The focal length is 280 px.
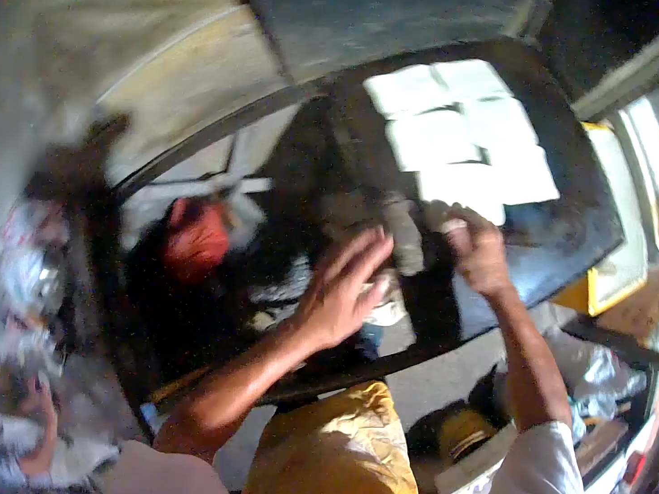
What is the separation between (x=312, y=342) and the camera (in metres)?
0.32

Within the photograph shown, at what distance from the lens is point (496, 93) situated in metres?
0.46

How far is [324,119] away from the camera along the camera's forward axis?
68.3cm

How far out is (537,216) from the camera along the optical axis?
1.390 ft

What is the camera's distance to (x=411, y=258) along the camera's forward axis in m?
0.42

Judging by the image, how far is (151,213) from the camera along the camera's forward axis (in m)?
0.87

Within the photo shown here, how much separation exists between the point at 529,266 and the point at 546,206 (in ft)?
0.42

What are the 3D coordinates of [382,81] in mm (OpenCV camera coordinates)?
(109, -335, 480)

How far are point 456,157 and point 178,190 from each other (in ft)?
2.52

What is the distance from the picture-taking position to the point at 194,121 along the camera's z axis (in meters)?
0.52

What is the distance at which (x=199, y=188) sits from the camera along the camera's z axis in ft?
2.59

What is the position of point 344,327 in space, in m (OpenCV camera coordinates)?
(0.018, 0.096, 0.321)

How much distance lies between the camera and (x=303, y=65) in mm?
483

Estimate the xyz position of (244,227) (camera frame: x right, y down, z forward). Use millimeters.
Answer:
(-311, -72, 981)
